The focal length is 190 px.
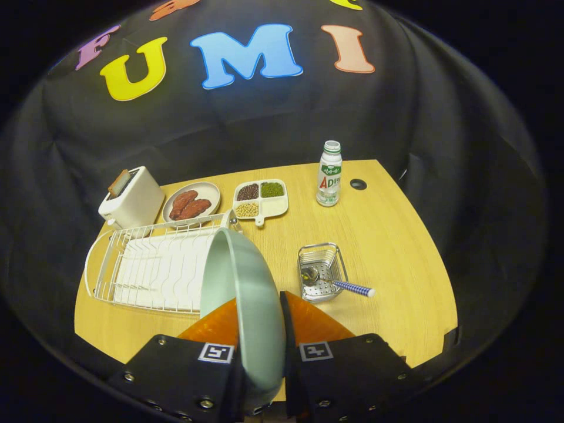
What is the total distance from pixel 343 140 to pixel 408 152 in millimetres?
360

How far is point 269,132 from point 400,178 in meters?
0.700

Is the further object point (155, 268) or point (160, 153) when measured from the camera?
point (160, 153)

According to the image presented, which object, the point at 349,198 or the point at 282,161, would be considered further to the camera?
the point at 282,161

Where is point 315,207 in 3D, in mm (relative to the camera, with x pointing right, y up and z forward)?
(93, 14, 530)

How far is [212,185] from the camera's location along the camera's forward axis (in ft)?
1.949

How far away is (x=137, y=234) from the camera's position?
45.1cm

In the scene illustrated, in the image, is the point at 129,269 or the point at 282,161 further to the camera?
the point at 282,161

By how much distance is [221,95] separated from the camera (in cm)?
52.0

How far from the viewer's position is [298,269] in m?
0.360

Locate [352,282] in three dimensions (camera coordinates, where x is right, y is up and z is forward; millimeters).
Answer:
(149, -167, 358)

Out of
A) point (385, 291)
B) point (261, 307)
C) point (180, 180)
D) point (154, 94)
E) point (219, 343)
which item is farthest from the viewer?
point (180, 180)

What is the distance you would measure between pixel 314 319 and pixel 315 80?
736 mm

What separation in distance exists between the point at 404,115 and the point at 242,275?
0.899 m

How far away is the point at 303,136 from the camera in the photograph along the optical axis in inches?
27.02

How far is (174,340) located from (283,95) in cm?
72.9

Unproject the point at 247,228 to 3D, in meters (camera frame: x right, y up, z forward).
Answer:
(-0.089, -0.050, 0.494)

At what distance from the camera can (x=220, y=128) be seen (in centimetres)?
61.7

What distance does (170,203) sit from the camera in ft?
1.852

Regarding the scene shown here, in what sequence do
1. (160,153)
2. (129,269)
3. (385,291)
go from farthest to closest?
(160,153), (129,269), (385,291)

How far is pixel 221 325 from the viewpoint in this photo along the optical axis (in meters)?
0.083

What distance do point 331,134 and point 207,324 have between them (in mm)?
771

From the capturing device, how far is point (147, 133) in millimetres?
545
